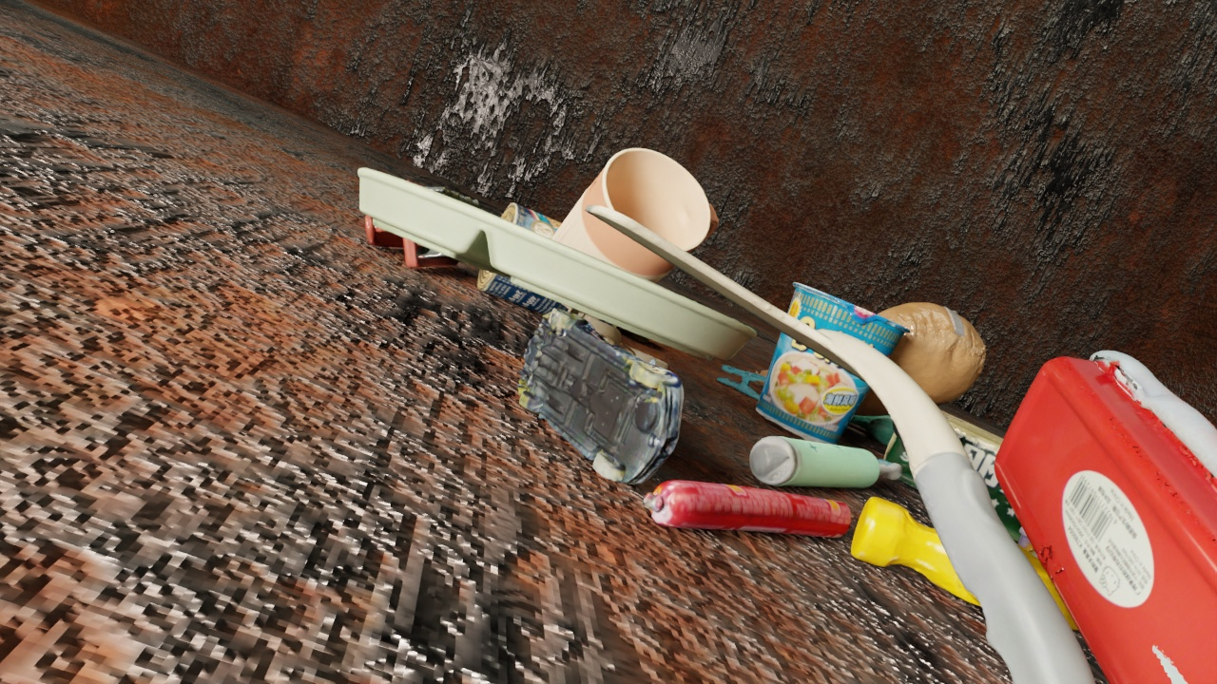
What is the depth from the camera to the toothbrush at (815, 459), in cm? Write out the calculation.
Edges: (749, 462), (901, 466)
Actual size parallel to the image plane: about 9.5 cm
Size in the image = sqrt((901 - 749)^2 + (466 - 462)^2) = 152 px
Focal length: about 870 px
Distance = focal length * actual size / size in the image = 870 * 9.5 / 152 = 54.4 cm
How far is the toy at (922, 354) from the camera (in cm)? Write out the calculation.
Edges: (857, 413), (978, 332)
Actual size parallel to the image plane: about 13.7 cm
Size in the image = sqrt((978 - 857)^2 + (413 - 332)^2) = 146 px
Distance = focal length * actual size / size in the image = 870 * 13.7 / 146 = 81.6 cm
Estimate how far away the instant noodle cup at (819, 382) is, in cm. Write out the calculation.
Edges: (851, 304), (795, 435)
Actual size parallel to the image plane: about 11.4 cm
Size in the image = sqrt((851 - 795)^2 + (435 - 304)^2) = 142 px
Distance = focal length * actual size / size in the image = 870 * 11.4 / 142 = 69.8 cm
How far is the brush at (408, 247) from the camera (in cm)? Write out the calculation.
Edges: (367, 241), (478, 201)
Actual size parallel to the image plane: about 9.5 cm
Size in the image = sqrt((478 - 367)^2 + (241 - 201)^2) = 118 px
Distance = focal length * actual size / size in the image = 870 * 9.5 / 118 = 70.0 cm
